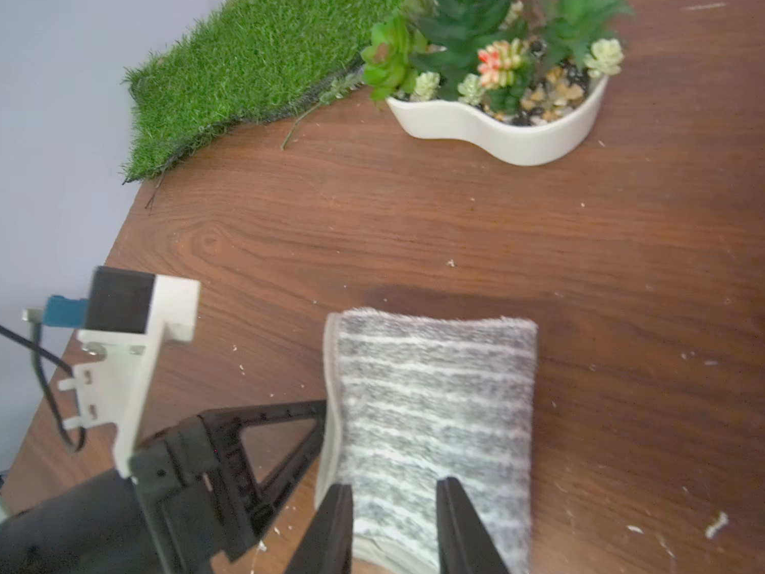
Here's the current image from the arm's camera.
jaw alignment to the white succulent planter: 0.093m right; 0.074m up
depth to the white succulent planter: 0.218m
